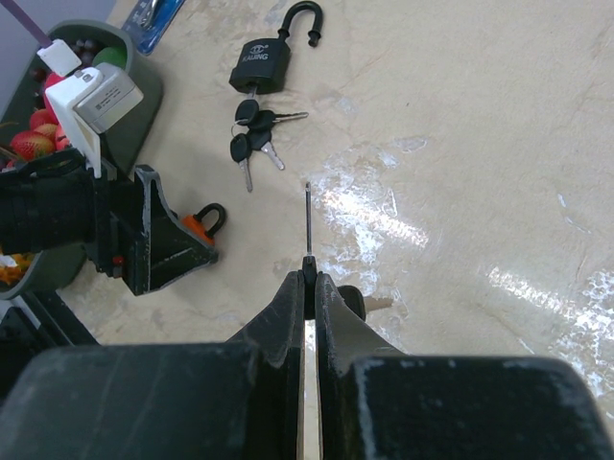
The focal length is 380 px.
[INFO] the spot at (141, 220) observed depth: 27.3 centimetres.
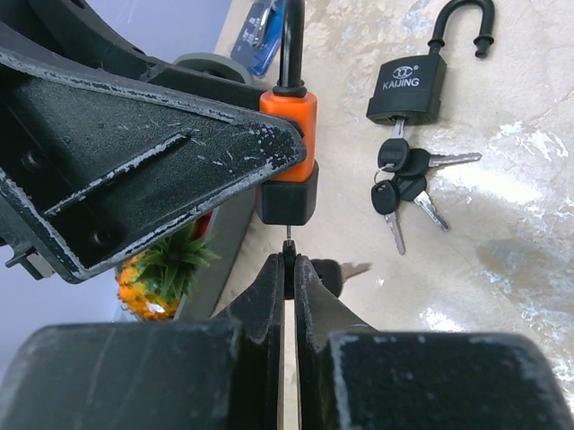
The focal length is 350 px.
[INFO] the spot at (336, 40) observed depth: 36.9 centimetres.
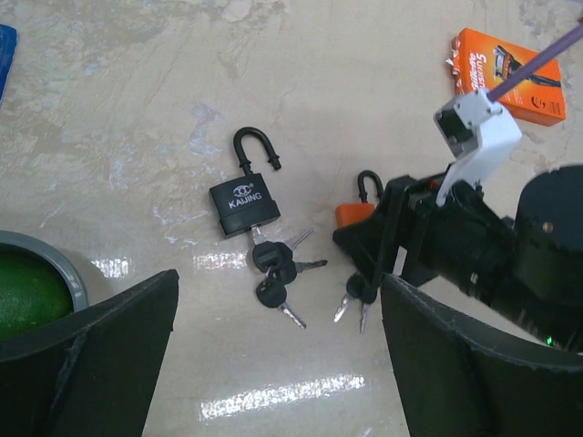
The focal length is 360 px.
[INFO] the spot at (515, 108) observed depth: 48.3 centimetres.
